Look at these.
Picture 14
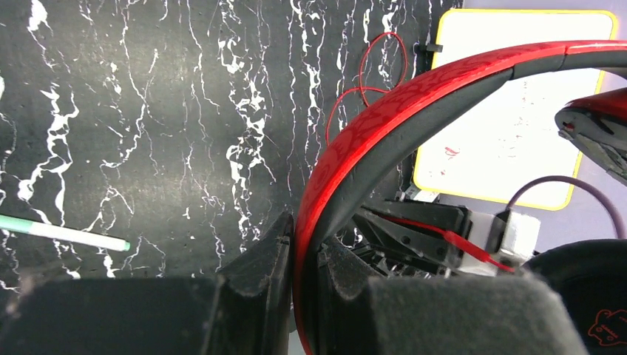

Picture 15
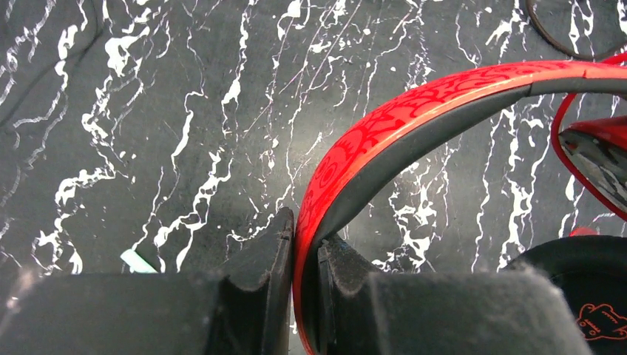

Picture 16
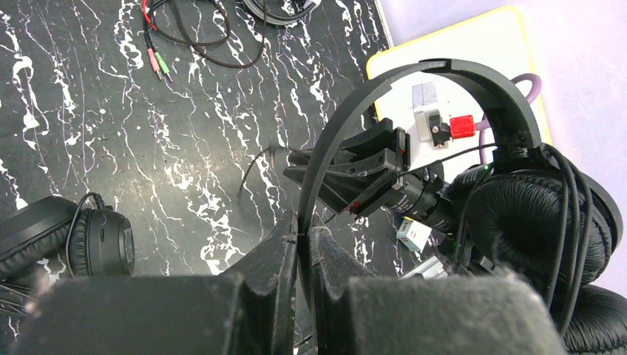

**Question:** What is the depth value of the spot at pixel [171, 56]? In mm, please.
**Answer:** 494 mm.

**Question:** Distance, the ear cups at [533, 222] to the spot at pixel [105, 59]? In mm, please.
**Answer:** 532 mm.

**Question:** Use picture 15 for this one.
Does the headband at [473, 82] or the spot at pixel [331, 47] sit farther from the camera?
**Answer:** The spot at pixel [331, 47].

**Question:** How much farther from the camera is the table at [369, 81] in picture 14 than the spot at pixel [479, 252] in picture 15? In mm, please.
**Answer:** 229 mm.

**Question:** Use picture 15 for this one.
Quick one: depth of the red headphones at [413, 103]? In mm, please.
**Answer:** 97 mm.

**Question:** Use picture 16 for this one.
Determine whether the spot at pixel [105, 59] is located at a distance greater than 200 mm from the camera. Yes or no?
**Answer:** Yes.

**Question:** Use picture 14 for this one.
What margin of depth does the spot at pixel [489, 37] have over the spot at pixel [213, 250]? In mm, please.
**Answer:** 141 mm.

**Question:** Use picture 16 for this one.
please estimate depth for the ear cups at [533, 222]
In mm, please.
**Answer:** 162 mm.

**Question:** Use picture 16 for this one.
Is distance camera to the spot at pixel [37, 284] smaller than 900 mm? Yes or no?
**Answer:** Yes.

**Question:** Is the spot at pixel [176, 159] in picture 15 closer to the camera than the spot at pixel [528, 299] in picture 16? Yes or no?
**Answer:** No.

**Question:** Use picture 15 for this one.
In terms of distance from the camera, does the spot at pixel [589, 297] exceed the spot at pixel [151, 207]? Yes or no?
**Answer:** No.

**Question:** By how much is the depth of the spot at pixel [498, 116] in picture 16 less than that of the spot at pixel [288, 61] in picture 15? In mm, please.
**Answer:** 169 mm.

